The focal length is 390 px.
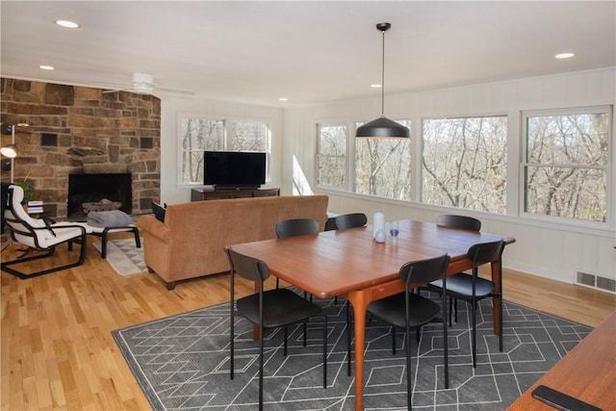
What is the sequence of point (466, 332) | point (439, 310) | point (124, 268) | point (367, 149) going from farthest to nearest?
point (367, 149) → point (124, 268) → point (466, 332) → point (439, 310)

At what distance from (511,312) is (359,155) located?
4270mm

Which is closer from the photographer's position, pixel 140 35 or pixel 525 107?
pixel 140 35

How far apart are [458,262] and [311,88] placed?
13.0ft

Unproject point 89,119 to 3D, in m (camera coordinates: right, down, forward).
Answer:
(-3.57, -1.40, 6.42)

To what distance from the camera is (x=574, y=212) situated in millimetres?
4582

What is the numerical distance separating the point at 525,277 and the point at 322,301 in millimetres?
2613

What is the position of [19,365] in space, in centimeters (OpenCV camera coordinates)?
(-191, 106, 261)

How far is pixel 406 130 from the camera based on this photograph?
11.1 ft

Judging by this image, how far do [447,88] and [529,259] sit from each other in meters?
2.58

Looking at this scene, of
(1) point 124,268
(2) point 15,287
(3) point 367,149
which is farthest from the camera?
(3) point 367,149

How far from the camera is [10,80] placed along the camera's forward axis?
569 centimetres

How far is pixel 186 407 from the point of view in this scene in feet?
7.34

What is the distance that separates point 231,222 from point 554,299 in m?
3.47

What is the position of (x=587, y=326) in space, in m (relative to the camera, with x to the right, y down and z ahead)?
(2.37, 1.03, 3.34)

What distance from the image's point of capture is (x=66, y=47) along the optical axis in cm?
392

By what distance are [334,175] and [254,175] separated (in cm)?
161

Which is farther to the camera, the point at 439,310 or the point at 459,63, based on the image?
the point at 459,63

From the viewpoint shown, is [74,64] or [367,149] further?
[367,149]

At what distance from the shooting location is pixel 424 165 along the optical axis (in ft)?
20.4

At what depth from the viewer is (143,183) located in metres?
7.05

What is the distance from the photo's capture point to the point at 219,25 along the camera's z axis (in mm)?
3105

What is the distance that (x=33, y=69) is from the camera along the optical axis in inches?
201
